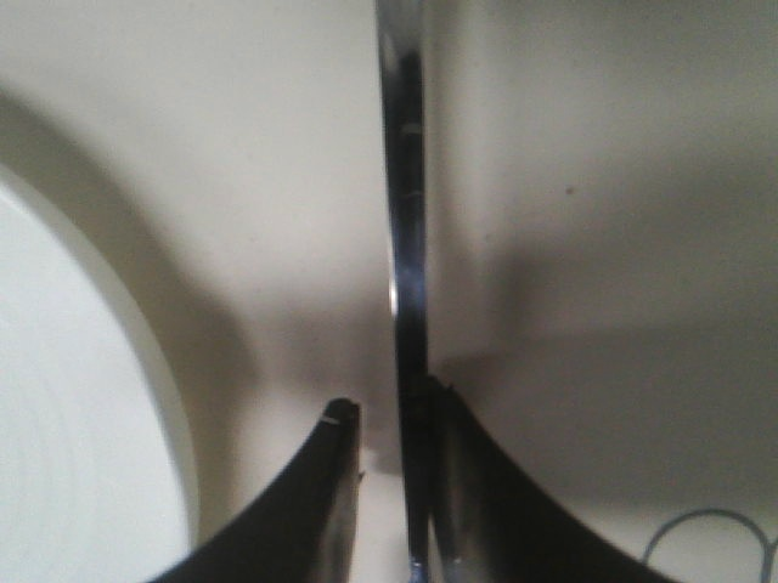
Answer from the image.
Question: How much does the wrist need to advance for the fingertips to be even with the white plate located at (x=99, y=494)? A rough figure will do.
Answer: About 3 cm, forward only.

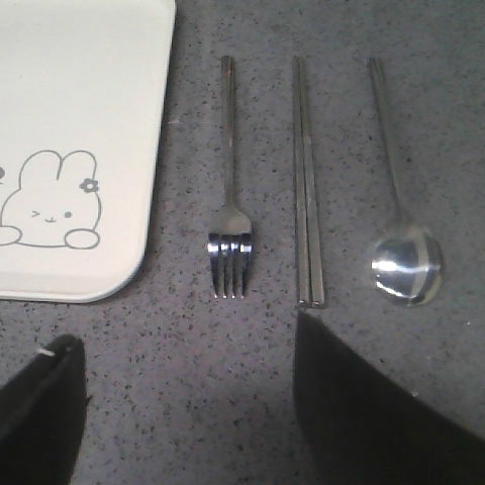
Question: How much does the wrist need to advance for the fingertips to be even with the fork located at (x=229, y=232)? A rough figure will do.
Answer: About 17 cm, forward only.

